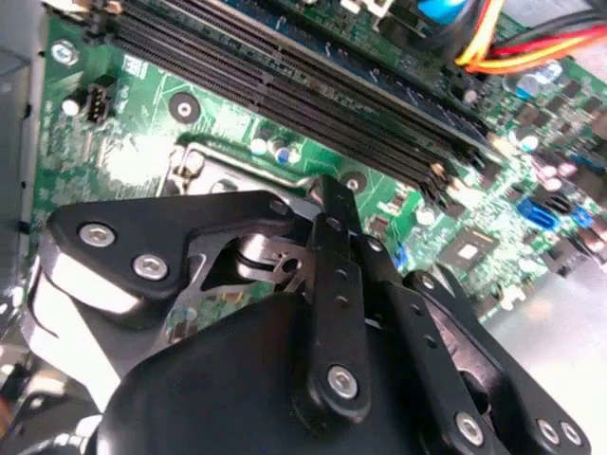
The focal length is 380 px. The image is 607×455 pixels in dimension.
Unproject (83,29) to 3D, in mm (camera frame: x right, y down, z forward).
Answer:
(-67, -60, 114)

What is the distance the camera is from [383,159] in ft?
0.495

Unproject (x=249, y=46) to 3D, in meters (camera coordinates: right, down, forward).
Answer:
(-0.018, -0.060, 0.126)

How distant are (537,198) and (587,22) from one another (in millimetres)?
95

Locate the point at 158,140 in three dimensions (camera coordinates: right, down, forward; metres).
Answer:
(-0.058, -0.034, 0.151)

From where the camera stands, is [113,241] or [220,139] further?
[220,139]

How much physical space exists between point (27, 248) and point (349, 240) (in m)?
0.172

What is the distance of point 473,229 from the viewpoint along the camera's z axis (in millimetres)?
178

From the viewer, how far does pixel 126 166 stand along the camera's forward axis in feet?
0.515

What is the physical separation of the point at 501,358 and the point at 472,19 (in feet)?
0.287

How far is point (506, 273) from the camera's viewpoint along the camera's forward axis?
196mm

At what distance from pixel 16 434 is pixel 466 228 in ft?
0.707

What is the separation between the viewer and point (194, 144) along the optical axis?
0.489ft

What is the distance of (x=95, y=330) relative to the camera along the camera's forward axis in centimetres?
7.0

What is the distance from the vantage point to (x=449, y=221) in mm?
176

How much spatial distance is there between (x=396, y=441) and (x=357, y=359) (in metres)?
0.016

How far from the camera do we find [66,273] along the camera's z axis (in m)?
0.069

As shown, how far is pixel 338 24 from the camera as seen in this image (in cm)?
12.6

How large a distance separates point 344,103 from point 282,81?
1.02 inches

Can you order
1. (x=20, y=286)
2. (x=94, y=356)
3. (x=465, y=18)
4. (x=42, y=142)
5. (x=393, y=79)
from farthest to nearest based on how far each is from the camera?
(x=20, y=286) > (x=42, y=142) > (x=393, y=79) > (x=465, y=18) > (x=94, y=356)

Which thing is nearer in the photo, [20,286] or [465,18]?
[465,18]

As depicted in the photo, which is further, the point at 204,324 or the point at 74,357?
the point at 204,324

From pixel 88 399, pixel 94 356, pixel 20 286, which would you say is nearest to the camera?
pixel 94 356
